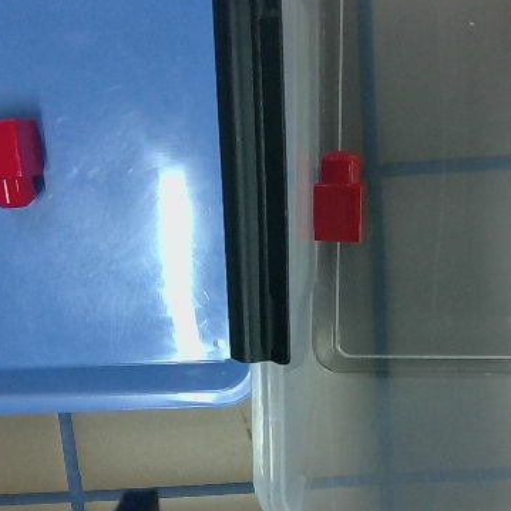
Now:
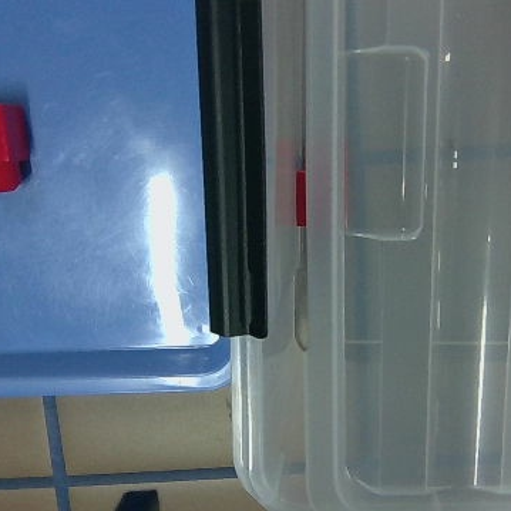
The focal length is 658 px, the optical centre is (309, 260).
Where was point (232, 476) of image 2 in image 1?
[249, 491]
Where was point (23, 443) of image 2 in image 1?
[39, 459]
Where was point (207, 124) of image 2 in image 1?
[225, 145]
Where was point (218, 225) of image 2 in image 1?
[237, 249]
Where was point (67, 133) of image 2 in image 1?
[81, 146]
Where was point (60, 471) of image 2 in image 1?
[76, 487]
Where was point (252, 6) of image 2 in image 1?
[272, 24]
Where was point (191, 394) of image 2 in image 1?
[207, 410]
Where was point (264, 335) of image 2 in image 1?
[285, 360]
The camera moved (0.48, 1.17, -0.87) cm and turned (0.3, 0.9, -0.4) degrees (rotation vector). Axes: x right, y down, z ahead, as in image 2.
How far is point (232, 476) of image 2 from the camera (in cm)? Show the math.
In image 1: (249, 491)
Lens distortion: small
Corrected for the turn = (249, 491) rotated by (-0.3, -0.9, 0.4) degrees = (237, 495)
Parallax in y = 495 - 476 = 19 px
Pixels from centre = 495 - 260 = 235 px
Depth = (focal length * move down - pixels from centre * move ahead) / parallax = (658 * 1.17 - 235 * (-0.87)) / 19 = (769.86 - (-204.45)) / 19 = 974.31 / 19 = 51.3 cm
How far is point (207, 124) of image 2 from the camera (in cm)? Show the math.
In image 1: (225, 145)
Lens distortion: small
Corrected for the turn = (225, 145) rotated by (-0.3, -0.9, 0.4) degrees = (215, 148)
Parallax in y = 148 - 124 = 24 px
Pixels from centre = 148 - 260 = -112 px
Depth = (focal length * move down - pixels from centre * move ahead) / parallax = (658 * 1.17 - (-112) * (-0.87)) / 24 = (769.86 - 97.44) / 24 = 672.42 / 24 = 28.0 cm
